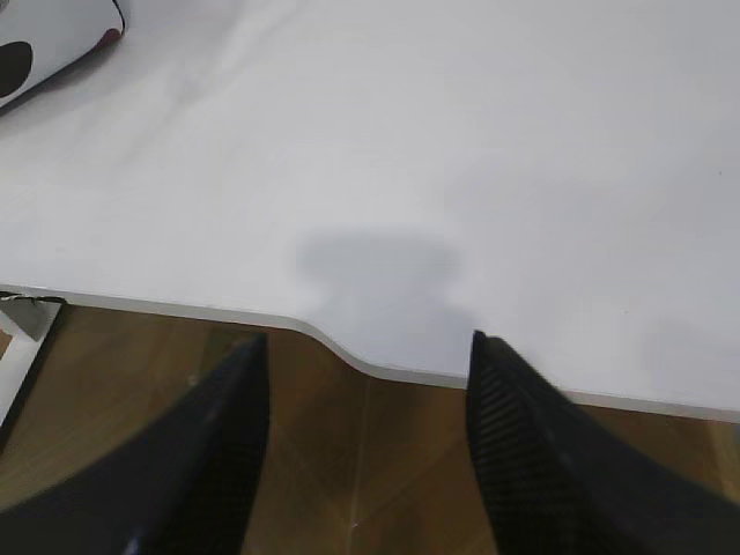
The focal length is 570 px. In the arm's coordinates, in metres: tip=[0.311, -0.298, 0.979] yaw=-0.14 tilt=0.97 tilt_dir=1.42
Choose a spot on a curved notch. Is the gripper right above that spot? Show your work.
Curved notch: at (337, 340)
Where the gripper would land: (353, 507)
Error right in the image ≈ -0.010 m
Error up in the image ≈ 0.090 m
Image right, in the arm's axes = (cos(yaw), sin(yaw)) = (cos(-0.14), sin(-0.14)) = (0.990, -0.140)
Image up, in the arm's axes = (-sin(yaw), cos(yaw)) = (0.140, 0.990)
Move = error right × image right + error up × image up = -0.010 × (0.990, -0.140) + 0.090 × (0.140, 0.990) = (0.003, 0.090) m
Goal = tip + move = (0.311, -0.298) + (0.003, 0.090) = (0.314, -0.208) m
Length of the move = √(0.003² + 0.090²) = 0.090 m
Lined up (within 0.02 m)? 0.090 ≥ 0.02, so no
